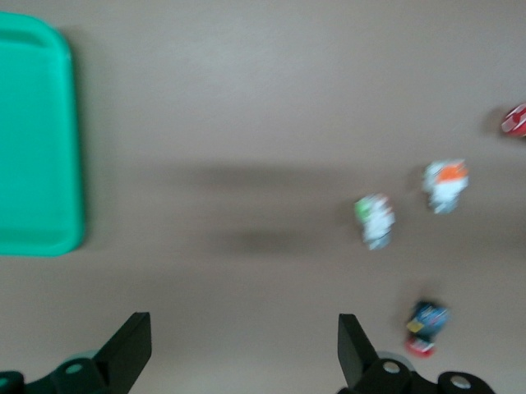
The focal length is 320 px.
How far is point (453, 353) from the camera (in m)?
0.51
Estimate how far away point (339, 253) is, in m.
0.45
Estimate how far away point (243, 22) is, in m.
0.35
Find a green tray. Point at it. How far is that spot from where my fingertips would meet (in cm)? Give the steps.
Where the fingertips would meet: pixel (245, 320), depth ≈ 16.4 cm
Green tray: pixel (41, 184), depth ≈ 38.9 cm
Ahead = object depth − fingertip depth = 38.9 − 16.4 = 22.5 cm
Right of the fingertips ≈ -26.6 cm
Down from the fingertips ≈ -8.2 cm
Distance = √(ahead² + right² + down²) = √(22.5² + (-26.6)² + (-8.2)²) = 35.8 cm
